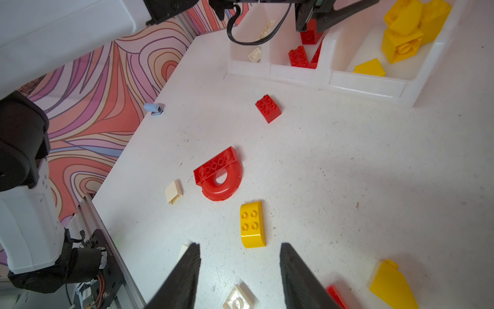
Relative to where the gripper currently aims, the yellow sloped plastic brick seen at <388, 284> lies 141 millimetres right and 88 millimetres down.
